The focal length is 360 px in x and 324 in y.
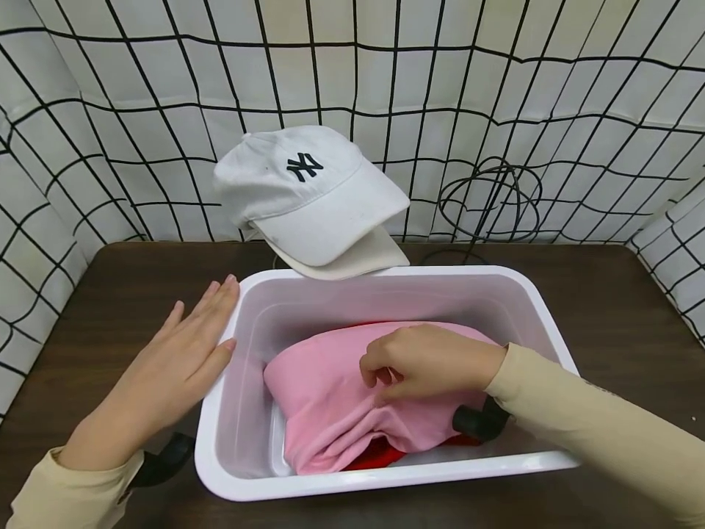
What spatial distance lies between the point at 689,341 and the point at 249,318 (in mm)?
687

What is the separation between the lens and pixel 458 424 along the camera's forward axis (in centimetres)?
32.3

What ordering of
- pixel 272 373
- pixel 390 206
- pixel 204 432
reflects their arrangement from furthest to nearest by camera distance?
1. pixel 272 373
2. pixel 390 206
3. pixel 204 432

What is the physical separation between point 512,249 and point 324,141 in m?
0.450

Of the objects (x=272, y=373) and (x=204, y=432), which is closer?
(x=204, y=432)

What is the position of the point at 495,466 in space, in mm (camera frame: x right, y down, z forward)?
(111, 174, 269)

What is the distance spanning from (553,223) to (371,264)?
0.476m

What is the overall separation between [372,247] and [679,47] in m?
0.475

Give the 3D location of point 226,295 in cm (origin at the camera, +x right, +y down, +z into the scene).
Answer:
(-12.2, 3.3, 36.5)

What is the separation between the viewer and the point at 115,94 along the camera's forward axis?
45.9 centimetres

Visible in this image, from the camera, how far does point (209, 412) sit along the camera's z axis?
0.299m

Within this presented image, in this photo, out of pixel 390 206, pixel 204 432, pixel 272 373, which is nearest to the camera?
pixel 204 432

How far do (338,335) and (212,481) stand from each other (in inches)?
8.67

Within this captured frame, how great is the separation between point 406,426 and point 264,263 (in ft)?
1.327

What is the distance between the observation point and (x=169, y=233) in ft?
2.128

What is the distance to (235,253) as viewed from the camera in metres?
0.649

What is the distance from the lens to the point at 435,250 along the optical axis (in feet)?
2.182

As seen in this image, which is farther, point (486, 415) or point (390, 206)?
point (390, 206)

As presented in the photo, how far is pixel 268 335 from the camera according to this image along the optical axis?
0.450 m

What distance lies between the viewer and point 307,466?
35.0cm

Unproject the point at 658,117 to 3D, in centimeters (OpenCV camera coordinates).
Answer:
(43.7, -23.4, 47.0)

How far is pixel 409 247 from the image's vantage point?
675 millimetres
